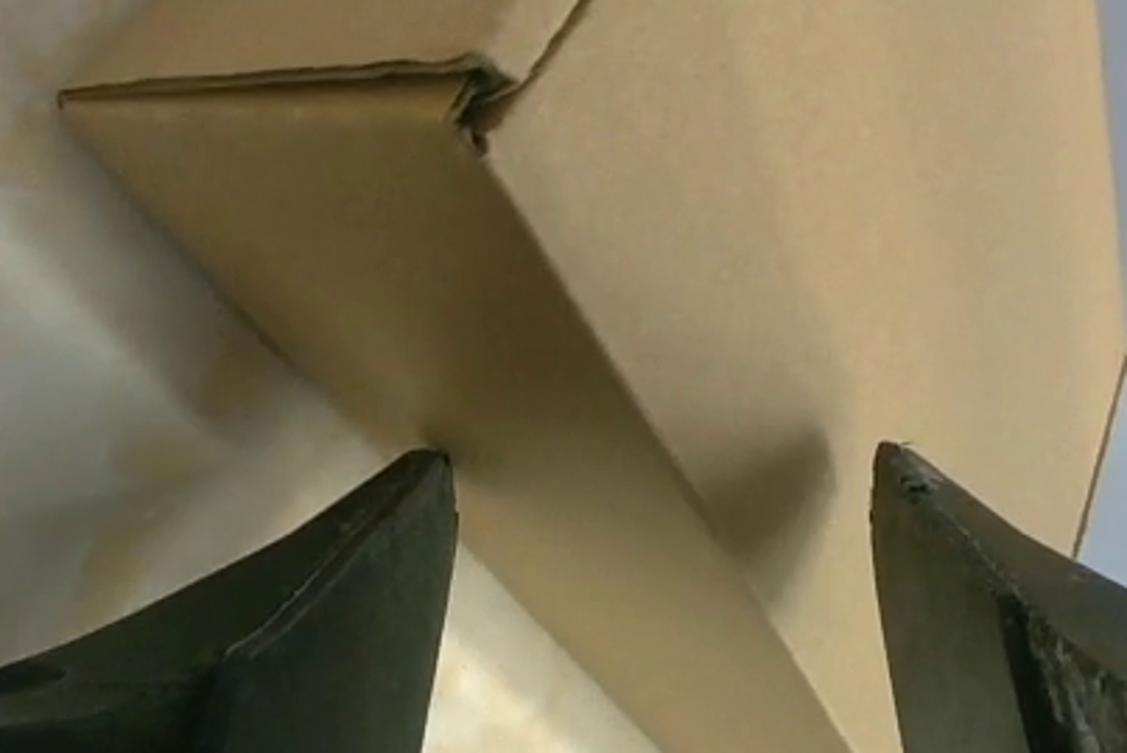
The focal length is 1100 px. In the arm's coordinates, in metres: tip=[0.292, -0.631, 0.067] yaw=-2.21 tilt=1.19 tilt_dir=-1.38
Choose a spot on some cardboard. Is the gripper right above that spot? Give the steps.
Cardboard: at (627, 110)
Going straight down, the gripper lands at: (658, 475)
Gap right in the picture ≈ -0.038 m
Gap up in the picture ≈ 0.045 m
Picture right, in the arm's axes = (cos(yaw), sin(yaw)) = (cos(-2.21), sin(-2.21)) = (-0.597, -0.803)
Picture up, in the arm's axes = (-sin(yaw), cos(yaw)) = (0.803, -0.597)
Move = gap right · picture right + gap up · picture up = -0.038 · (-0.597, -0.803) + 0.045 · (0.803, -0.597) = (0.059, 0.004) m
New position = tip + move = (0.292, -0.631) + (0.059, 0.004) = (0.351, -0.627) m
Length of the move = √(0.059² + 0.004²) = 0.059 m
Lined up (within 0.02 m)? 0.059 ≥ 0.02, so no
